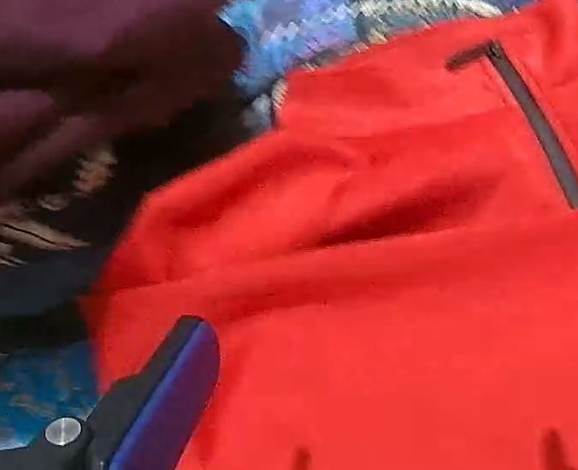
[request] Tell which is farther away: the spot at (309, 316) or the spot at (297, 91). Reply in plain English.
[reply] Measured from the camera, the farther of the spot at (309, 316) and the spot at (297, 91) is the spot at (297, 91).
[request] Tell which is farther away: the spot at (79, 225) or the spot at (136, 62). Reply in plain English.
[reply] Measured from the camera, the farther of the spot at (79, 225) and the spot at (136, 62) is the spot at (79, 225).
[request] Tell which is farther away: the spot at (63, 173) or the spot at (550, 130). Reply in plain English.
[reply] Measured from the camera, the farther of the spot at (63, 173) and the spot at (550, 130) is the spot at (550, 130).
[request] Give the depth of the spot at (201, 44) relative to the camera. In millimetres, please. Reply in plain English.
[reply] The distance between the lens and the spot at (201, 44) is 212 mm.
